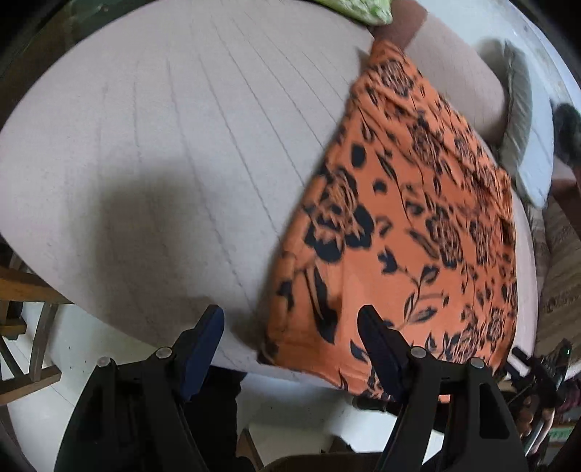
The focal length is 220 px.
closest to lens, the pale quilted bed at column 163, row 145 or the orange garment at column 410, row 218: pale quilted bed
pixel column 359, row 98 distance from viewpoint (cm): 18.4
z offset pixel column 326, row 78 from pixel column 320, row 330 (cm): 7.6
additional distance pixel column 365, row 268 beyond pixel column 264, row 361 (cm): 2.5
